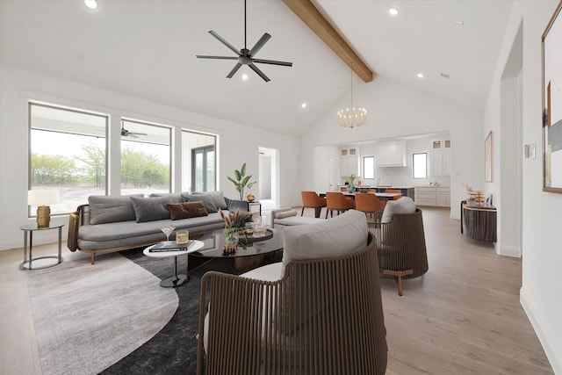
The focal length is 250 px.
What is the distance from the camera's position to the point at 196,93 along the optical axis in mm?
5770

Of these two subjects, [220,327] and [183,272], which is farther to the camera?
[183,272]

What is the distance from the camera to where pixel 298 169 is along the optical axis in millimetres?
9930

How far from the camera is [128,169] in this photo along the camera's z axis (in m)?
5.45

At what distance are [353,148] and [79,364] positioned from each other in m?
10.8

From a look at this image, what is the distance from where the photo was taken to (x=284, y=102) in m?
7.44

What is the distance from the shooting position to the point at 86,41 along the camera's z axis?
3.87 meters

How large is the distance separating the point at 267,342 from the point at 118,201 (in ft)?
13.2

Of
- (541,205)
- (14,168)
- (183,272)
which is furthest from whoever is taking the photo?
(14,168)

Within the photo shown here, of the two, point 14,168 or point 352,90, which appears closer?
point 14,168

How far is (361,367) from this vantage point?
39.9 inches

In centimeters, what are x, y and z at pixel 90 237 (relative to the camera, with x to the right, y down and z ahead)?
(-248, 65, 326)

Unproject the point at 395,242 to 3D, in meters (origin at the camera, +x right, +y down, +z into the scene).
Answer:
(1.10, 0.53, 2.41)

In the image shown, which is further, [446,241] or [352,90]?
[352,90]

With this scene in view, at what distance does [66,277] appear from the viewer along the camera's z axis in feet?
9.22

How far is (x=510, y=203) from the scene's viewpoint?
131 inches

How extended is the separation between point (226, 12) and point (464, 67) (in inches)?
159

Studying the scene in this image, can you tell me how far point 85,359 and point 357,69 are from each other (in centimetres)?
762

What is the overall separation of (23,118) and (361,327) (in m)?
5.66

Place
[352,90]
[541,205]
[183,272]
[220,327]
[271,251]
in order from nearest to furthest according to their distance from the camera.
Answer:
[220,327], [541,205], [271,251], [183,272], [352,90]

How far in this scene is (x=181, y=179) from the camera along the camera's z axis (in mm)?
6270

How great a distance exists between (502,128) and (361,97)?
5.27m

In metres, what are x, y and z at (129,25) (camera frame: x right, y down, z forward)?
(-2.31, -2.48, 3.84)
